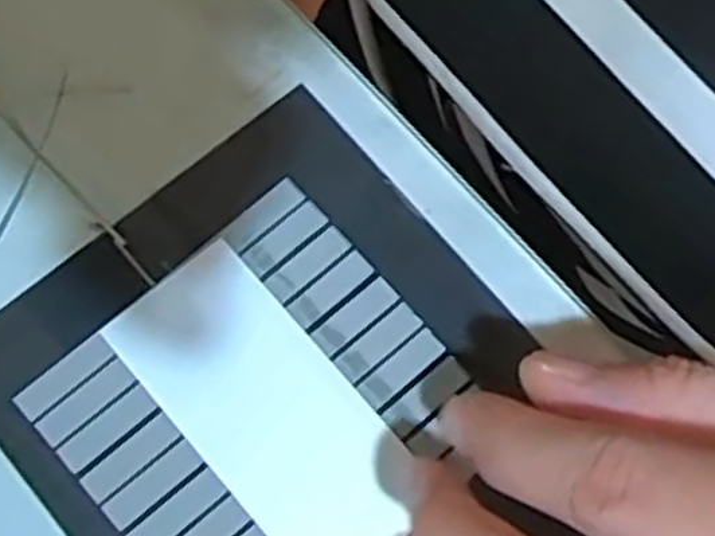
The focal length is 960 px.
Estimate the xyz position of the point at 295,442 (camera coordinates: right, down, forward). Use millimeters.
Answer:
(-14, 39, 212)

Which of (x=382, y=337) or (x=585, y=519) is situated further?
(x=382, y=337)

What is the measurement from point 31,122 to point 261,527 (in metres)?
0.111

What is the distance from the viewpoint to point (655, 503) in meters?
0.142

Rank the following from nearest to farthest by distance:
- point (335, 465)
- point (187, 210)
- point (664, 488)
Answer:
point (664, 488) → point (335, 465) → point (187, 210)

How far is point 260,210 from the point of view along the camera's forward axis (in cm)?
22.9

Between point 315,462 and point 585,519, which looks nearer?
point 585,519

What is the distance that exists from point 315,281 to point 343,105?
4.6 centimetres

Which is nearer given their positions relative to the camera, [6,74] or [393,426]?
[393,426]

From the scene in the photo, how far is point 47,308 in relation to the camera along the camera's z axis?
0.744ft

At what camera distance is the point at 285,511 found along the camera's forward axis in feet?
0.681

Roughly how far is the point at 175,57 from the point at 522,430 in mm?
133

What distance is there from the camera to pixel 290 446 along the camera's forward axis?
0.695ft

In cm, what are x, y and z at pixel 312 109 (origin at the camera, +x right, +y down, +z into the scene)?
(-1.1, -3.8, 23.8)

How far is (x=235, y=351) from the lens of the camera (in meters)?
0.219

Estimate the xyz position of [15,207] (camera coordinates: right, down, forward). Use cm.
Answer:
(-8.0, -1.4, 23.1)

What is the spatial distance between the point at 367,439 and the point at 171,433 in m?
0.043

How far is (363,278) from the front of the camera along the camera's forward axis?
22.2cm

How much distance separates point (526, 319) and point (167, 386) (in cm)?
8.3

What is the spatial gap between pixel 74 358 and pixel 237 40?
8.8 centimetres

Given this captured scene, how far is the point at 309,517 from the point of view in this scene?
0.678ft

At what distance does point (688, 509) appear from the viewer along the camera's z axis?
139mm

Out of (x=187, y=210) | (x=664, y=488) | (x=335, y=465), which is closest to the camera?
(x=664, y=488)
